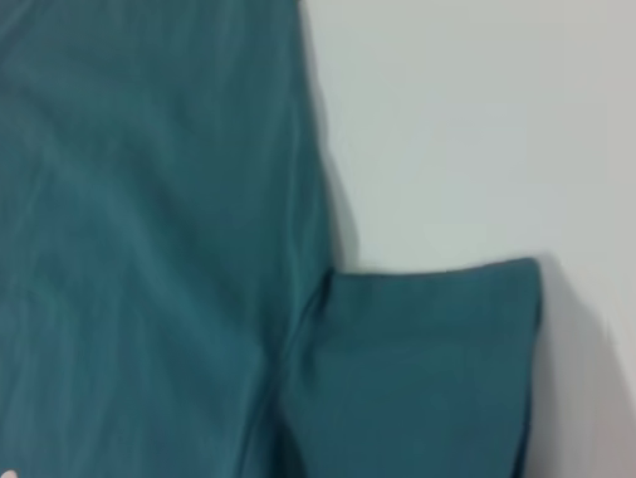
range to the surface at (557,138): 0.268 metres
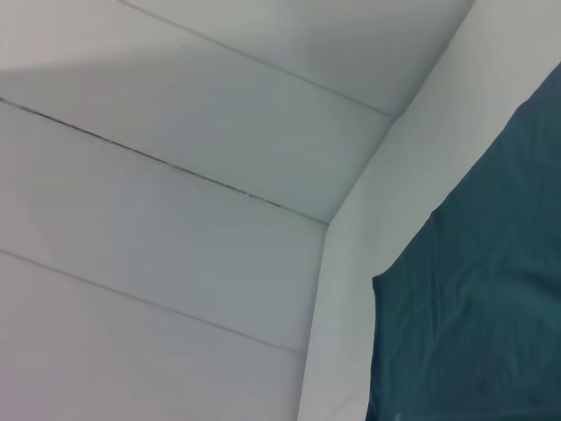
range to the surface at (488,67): 0.766 metres
